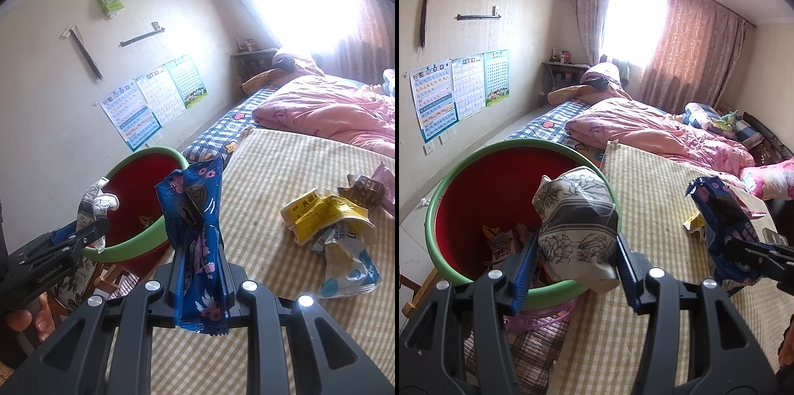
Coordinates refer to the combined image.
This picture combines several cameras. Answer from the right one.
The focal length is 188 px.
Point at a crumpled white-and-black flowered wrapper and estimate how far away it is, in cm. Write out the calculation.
Location: (578, 224)
Edge pixels: (538, 238), (617, 225)
Size in pixels = √((617 − 538)² + (238 − 225)²) = 80 px
Real size ≈ 4.6 cm
Distance from the camera = focal length × real size / size in pixels = 188 × 4.6 / 80 = 10.8 cm
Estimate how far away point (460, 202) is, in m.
0.239
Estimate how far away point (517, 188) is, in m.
0.314
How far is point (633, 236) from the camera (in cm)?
24.4
